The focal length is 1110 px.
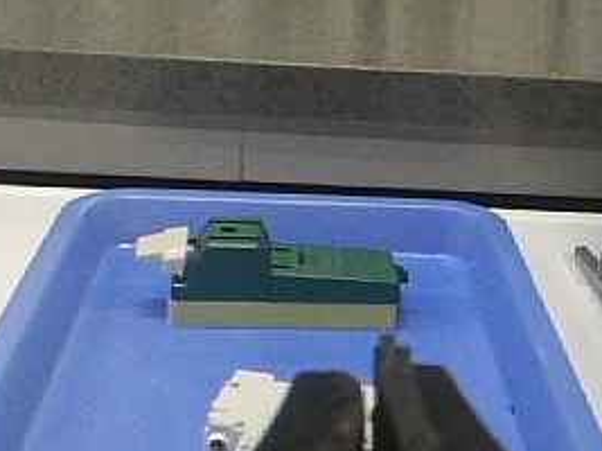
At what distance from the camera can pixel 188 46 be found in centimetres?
73.7

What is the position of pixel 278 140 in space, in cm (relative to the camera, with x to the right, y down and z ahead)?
(-1.5, -5.7, 74.1)

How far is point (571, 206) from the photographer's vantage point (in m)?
0.752

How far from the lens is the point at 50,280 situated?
1.861 ft

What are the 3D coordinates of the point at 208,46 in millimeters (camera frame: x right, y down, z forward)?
(-61, -119, 739)

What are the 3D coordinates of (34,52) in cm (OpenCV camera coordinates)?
(-16.8, -11.0, 71.6)

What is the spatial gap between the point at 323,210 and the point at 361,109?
0.094 m

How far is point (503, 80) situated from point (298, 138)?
5.54 inches

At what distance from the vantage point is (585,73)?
2.363 ft

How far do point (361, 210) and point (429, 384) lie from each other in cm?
56.0

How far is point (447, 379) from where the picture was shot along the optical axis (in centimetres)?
10.9

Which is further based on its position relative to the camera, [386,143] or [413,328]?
[386,143]

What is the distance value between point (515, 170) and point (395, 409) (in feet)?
2.159

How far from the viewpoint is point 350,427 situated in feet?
0.321

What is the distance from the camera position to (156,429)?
0.488 m

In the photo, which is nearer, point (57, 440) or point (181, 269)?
point (57, 440)

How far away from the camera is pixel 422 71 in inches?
28.07

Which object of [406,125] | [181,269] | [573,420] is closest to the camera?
[573,420]

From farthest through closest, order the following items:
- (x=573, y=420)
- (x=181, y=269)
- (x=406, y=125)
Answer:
1. (x=406, y=125)
2. (x=181, y=269)
3. (x=573, y=420)

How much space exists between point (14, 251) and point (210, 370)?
0.607 ft

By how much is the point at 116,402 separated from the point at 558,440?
0.642 feet

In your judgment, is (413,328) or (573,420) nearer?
(573,420)

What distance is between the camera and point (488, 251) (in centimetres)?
62.3
